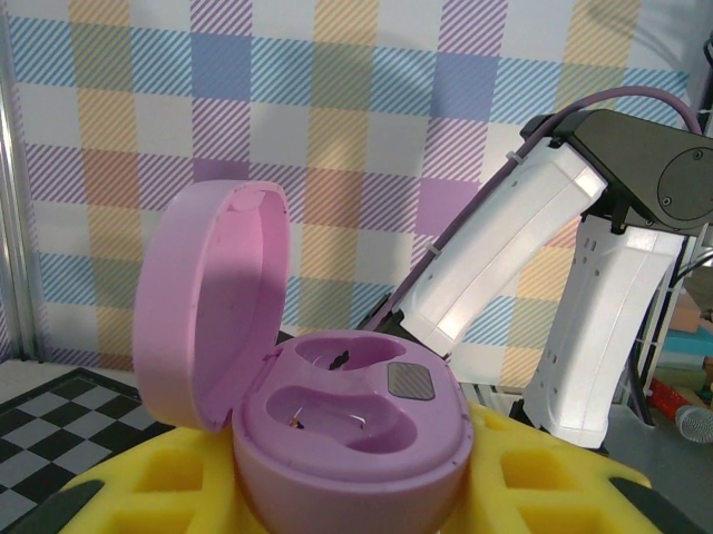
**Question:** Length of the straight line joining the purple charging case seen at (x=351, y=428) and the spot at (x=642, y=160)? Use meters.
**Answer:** 0.312

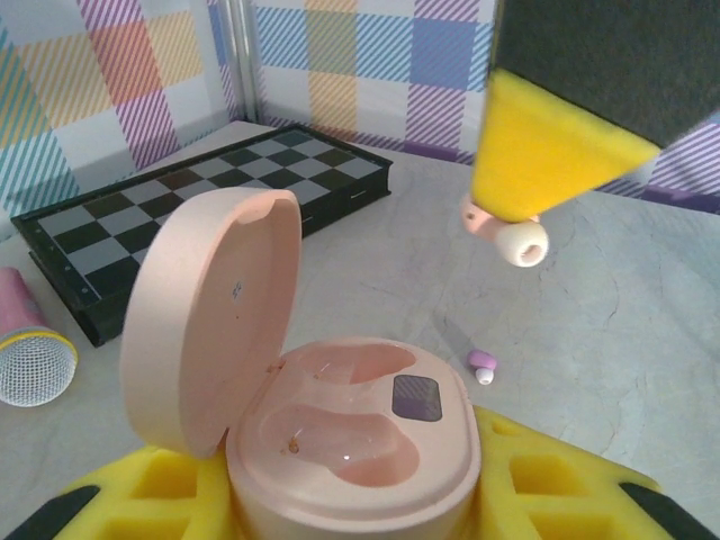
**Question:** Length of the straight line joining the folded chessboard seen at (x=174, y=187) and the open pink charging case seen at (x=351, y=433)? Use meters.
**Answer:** 0.462

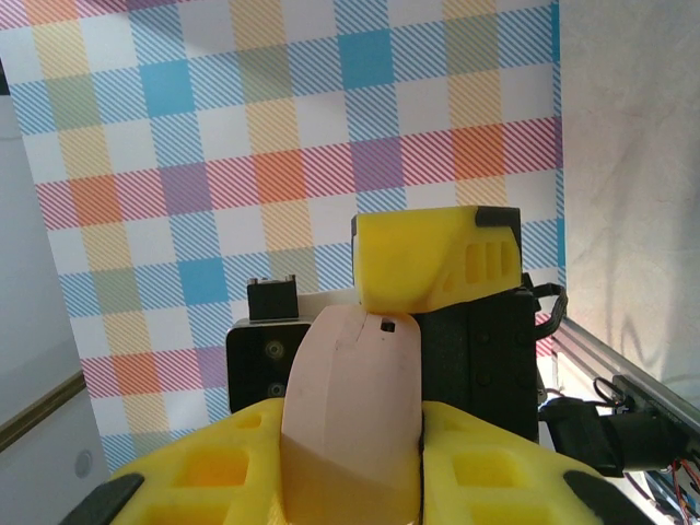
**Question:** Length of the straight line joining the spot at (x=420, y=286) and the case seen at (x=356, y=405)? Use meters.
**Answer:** 0.031

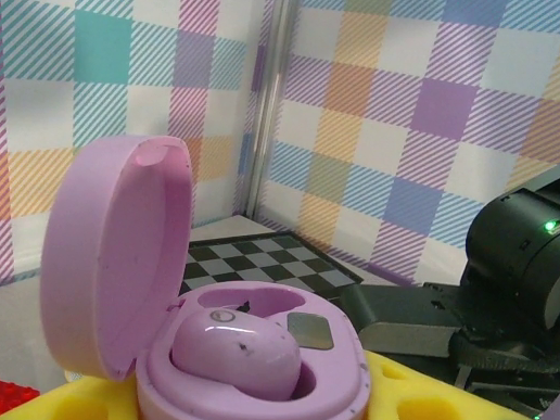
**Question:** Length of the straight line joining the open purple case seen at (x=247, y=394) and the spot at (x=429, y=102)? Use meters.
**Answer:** 0.765

